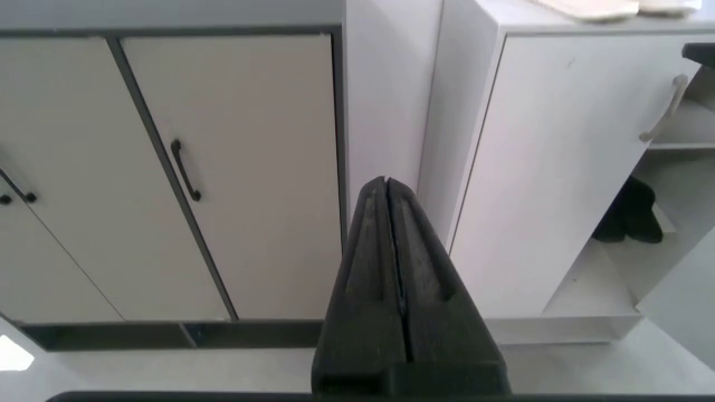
<question>Is it the case that the point at 122,171 is closer to the camera than the point at 517,67? (Y/N)</question>
<answer>N.</answer>
<question>Is it the case that the point at 93,143 is closer to the camera than the point at 559,61? (Y/N)</question>
<answer>N.</answer>
<question>Is it the case that the point at 617,292 is closer to the camera than the point at 496,247? (Y/N)</question>
<answer>N.</answer>
<question>The point at 161,285 closer than 40 centimeters to the lens? (Y/N)</question>
<answer>N.</answer>
